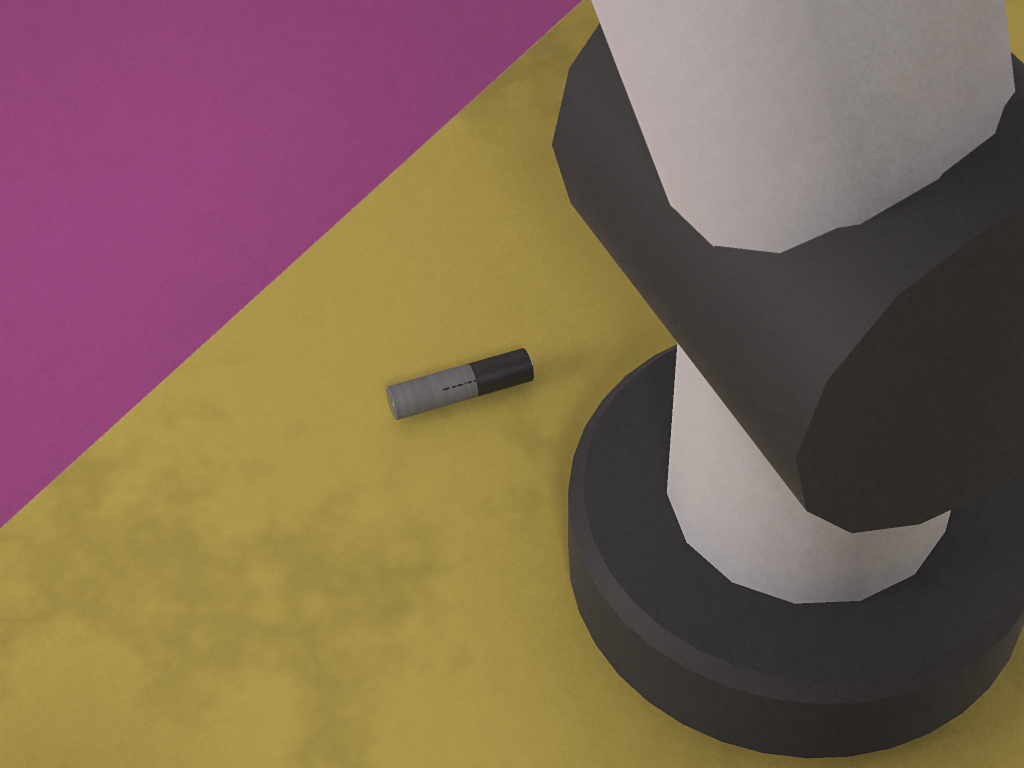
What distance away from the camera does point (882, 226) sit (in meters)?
0.342

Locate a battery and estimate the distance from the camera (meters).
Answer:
(460,383), 0.539 meters

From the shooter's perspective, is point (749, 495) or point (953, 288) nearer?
point (953, 288)

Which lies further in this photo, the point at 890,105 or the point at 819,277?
the point at 819,277

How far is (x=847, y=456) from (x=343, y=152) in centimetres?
142.5

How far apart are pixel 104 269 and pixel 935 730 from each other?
1.297 meters

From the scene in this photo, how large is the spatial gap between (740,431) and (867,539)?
0.046 metres

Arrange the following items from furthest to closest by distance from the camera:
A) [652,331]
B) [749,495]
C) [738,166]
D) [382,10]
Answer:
1. [382,10]
2. [652,331]
3. [749,495]
4. [738,166]

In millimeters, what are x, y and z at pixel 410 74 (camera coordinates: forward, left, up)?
(1826, 103, 313)

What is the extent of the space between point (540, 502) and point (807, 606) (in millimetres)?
96

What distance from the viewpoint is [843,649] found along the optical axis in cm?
44.6

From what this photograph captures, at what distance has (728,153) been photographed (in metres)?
0.333

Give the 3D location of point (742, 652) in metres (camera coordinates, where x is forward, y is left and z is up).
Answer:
(0.446, -0.057, -0.066)

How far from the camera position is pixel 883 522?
396 millimetres

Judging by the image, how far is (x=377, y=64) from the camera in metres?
1.838

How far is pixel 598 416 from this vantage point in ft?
1.634

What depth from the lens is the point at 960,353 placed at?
36.0 centimetres

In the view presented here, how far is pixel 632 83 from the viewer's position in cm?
34.1
